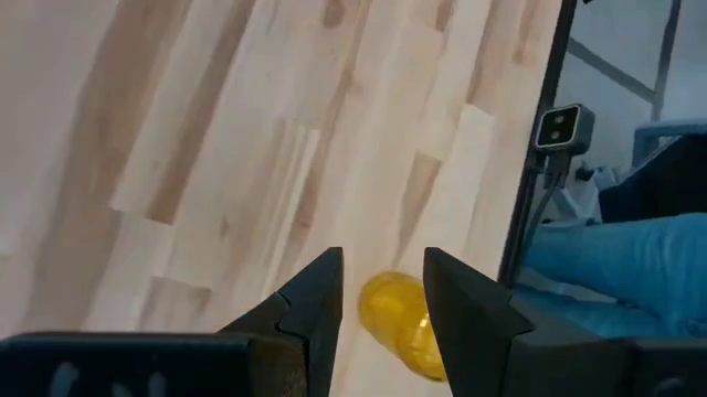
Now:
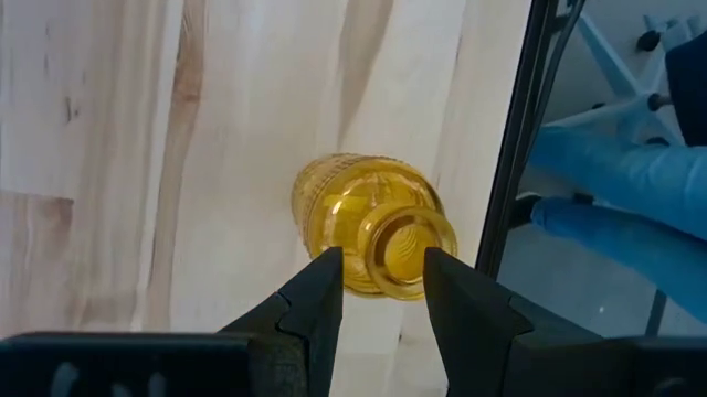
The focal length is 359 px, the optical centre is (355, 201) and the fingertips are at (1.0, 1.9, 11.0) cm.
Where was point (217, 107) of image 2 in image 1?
[321, 232]
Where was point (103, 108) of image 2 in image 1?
[246, 228]
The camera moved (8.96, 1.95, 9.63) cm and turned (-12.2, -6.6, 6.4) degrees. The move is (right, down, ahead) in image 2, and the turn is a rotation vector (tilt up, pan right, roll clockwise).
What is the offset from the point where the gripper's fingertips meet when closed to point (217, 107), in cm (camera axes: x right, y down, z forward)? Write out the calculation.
Same point in image 1: (321, 232)
Lens distortion: small
Without the rotation = (321, 232) rotated by (12.2, 6.6, -6.4) degrees = (362, 157)
Disparity in x = 362 − 217 = 145 px
Pixels from centre = 362 − 355 = 7 px
Depth = (focal length × move right − pixels from centre × move ahead) / disparity = (359 × 8.96 − 7 × 9.63) / 145 = (3216.64 − 67.41) / 145 = 3149.23 / 145 = 21.7 cm
Right of the camera = (x − centre x) × depth / focal length = (217 − 355) × 21.7 / 359 = -8.3 cm
Down from the camera = (y − centre y) × depth / focal length = (107 − 201) × 21.7 / 359 = -5.7 cm
From the fingertips = (right, down, depth) − fingertips = (-8.3, -5.7, 21.7) − (1.0, 1.9, 11.0) = (-9.3, -7.6, 10.7) cm
Between the fingers? no
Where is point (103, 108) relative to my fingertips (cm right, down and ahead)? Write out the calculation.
Same point in image 1: (246, 228)
Lens distortion: small
Without the rotation = (246, 228) rotated by (12.2, 6.6, -6.4) degrees = (289, 161)
Disparity in x = 289 − 103 = 186 px
Pixels from centre = 289 − 355 = -66 px
Depth = (focal length × move right − pixels from centre × move ahead) / disparity = (359 × 8.96 − (-66) × 9.63) / 186 = (3216.64 − (-635.58)) / 186 = 3852.22 / 186 = 20.7 cm
Right of the camera ≈ -14.7 cm
Down from the camera ≈ -5.5 cm
From the fingertips = (right, down, depth) − fingertips = (-14.7, -5.5, 20.7) − (1.0, 1.9, 11.0) = (-15.7, -7.4, 9.7) cm
Between the fingers? no
